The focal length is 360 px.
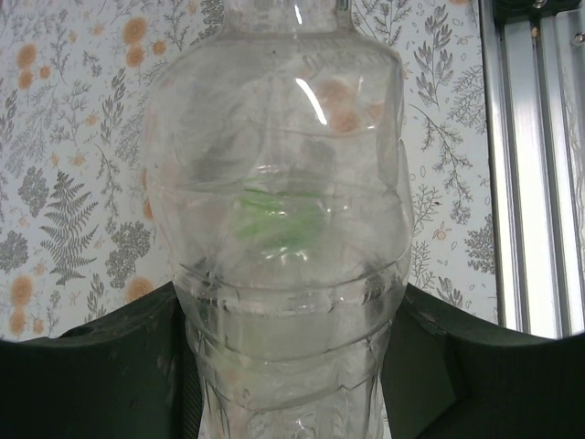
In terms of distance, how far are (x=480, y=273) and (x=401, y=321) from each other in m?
0.268

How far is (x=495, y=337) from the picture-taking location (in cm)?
6.8

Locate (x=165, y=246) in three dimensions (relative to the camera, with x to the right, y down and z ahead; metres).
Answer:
(-0.146, 0.031, 0.424)

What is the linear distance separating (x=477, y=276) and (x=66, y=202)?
505 mm

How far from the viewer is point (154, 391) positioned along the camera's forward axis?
0.080m

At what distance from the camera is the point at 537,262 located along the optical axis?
310 mm

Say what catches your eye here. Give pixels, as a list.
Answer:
- bottle (283, 229)

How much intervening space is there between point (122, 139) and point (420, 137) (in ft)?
1.214

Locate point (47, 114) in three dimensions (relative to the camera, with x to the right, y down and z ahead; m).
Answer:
(-0.354, -0.154, 0.518)

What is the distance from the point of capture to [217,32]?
0.448 meters

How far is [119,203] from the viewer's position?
0.454 meters

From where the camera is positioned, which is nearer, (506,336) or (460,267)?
(506,336)

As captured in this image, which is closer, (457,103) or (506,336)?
(506,336)

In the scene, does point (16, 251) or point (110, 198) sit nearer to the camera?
point (110, 198)

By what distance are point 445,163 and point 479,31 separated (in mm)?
139

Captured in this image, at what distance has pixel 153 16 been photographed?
48.5 centimetres

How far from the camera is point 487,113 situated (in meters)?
0.341

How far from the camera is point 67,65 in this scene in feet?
1.709
